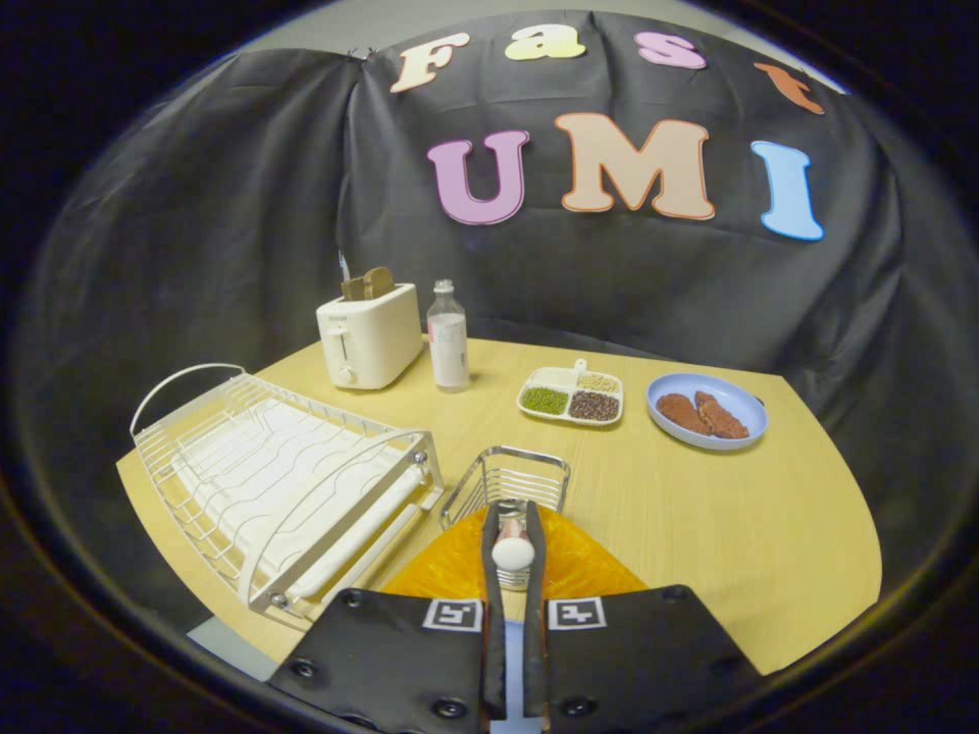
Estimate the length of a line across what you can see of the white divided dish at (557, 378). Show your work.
Real span ~ 15.4 cm
Edges: (524, 383), (622, 397)
Span in pixels = sqrt((622 - 524)**2 + (397 - 383)**2) = 99 px
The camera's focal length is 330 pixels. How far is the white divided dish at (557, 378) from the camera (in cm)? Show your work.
Depth = focal length * real span / span in pixels = 330 * 15.4 / 99 = 51.3 cm
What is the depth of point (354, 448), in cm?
36.3
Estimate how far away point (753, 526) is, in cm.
24.5
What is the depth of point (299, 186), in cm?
68.4
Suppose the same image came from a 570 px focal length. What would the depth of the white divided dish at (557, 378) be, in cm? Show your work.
Depth = focal length * real span / span in pixels = 570 * 15.4 / 99 = 88.7 cm
